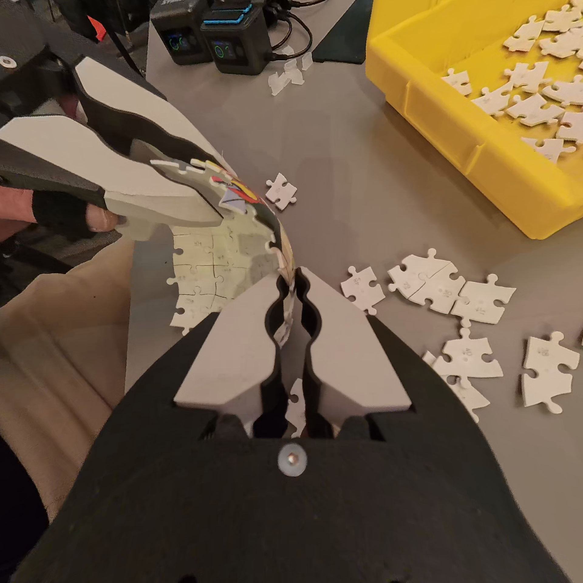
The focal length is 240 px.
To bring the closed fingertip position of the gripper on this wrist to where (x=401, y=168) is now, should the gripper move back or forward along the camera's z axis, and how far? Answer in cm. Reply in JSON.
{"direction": "forward", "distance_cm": 6.1}

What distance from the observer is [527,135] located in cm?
19.2

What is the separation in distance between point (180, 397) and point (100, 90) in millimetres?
162

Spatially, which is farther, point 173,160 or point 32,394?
point 32,394

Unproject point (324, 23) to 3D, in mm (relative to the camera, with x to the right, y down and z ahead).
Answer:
(45, -365, 333)

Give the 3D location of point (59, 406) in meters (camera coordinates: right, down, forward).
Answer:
(-0.214, 0.106, 0.225)

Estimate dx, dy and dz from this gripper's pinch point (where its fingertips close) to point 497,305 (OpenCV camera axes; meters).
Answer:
(0.134, 0.024, 0.007)

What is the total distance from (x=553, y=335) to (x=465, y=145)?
0.128 metres

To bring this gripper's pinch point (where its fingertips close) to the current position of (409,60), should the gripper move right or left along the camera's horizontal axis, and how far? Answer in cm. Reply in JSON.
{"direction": "right", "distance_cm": 8.8}

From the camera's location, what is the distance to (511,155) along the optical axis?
0.138 m

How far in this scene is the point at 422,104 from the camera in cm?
17.6

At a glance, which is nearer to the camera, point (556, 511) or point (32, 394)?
point (556, 511)

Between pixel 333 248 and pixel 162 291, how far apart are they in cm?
15.9

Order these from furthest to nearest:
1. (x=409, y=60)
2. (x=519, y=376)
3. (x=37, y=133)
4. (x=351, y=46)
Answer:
(x=351, y=46)
(x=409, y=60)
(x=519, y=376)
(x=37, y=133)

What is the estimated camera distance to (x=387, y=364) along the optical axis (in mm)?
75

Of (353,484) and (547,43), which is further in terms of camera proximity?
(547,43)

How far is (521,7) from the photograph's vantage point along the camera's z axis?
217mm

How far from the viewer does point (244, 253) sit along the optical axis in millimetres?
169

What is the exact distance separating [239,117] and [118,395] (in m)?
0.345

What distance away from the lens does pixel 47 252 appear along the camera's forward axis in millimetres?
1363

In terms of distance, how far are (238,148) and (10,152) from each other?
0.675ft

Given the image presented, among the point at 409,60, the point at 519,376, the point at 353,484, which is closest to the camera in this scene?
the point at 353,484

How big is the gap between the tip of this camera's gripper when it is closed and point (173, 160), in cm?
10.4

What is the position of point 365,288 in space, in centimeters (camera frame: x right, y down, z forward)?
(5.5, -0.2, 18.1)

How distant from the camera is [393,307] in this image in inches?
6.85

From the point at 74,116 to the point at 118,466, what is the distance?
0.187 metres

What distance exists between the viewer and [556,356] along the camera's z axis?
5.54 inches
